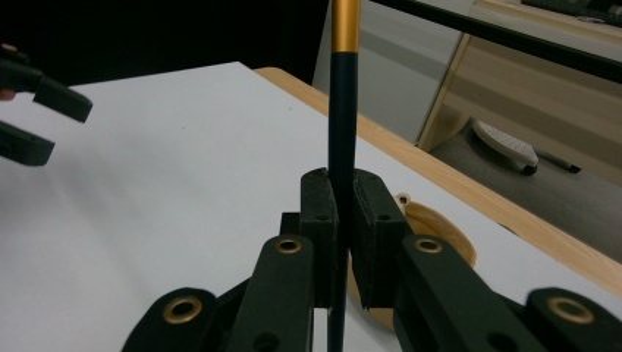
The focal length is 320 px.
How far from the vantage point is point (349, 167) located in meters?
0.094

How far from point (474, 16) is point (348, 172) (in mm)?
1345

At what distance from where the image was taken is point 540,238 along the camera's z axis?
0.398 meters

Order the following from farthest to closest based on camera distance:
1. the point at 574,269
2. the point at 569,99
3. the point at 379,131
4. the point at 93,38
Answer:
the point at 569,99
the point at 93,38
the point at 379,131
the point at 574,269

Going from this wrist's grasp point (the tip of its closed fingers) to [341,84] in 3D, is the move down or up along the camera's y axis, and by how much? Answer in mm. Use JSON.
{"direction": "up", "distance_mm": 32}

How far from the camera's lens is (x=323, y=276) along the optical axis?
3.07 inches

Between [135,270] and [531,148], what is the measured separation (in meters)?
1.987

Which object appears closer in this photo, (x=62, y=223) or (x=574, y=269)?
(x=62, y=223)

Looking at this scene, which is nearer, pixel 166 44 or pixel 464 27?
pixel 464 27

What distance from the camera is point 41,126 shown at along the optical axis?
1.262 ft

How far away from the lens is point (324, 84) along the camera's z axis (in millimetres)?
1763

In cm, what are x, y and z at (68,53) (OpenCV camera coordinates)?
(-69.9, -35.3, 91.3)

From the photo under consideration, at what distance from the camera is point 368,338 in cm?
24.5

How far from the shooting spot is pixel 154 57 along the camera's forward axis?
1.093 m

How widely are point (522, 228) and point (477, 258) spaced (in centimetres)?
13.1

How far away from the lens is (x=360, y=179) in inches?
3.87

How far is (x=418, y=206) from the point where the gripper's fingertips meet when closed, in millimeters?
167

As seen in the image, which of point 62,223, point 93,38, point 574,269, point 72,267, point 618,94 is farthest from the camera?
point 618,94

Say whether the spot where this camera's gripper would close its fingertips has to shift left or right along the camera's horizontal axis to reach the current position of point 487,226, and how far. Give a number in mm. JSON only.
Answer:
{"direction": "right", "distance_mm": 198}

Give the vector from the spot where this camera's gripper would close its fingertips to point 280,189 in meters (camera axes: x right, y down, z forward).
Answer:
(-0.042, 0.010, 0.252)

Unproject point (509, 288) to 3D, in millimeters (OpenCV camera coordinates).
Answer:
(192, 109, 306)

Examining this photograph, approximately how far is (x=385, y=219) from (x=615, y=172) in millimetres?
1477

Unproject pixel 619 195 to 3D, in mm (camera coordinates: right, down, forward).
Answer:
(1634, 107, 1676)

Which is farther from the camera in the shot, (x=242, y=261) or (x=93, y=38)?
(x=93, y=38)

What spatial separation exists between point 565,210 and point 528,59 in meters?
0.796

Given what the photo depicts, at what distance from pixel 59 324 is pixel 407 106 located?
152.9 cm

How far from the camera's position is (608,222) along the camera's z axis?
4.850 feet
